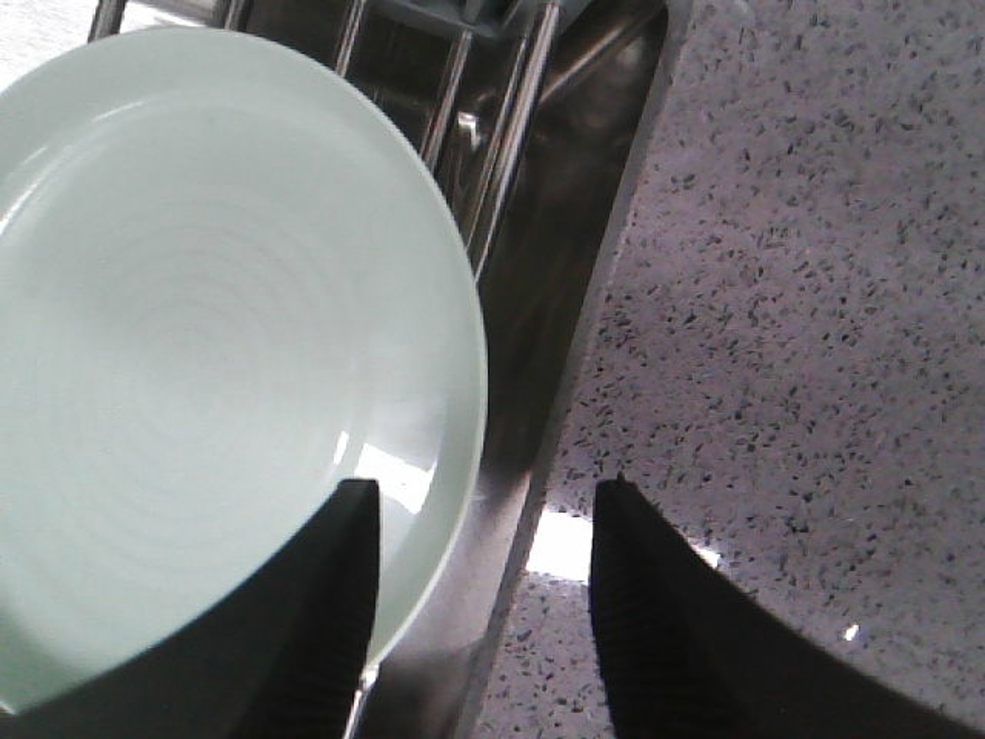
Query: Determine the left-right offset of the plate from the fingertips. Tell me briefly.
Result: My estimate is 3 inches to the left.
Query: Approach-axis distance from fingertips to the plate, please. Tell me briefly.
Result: Roughly 4 inches.
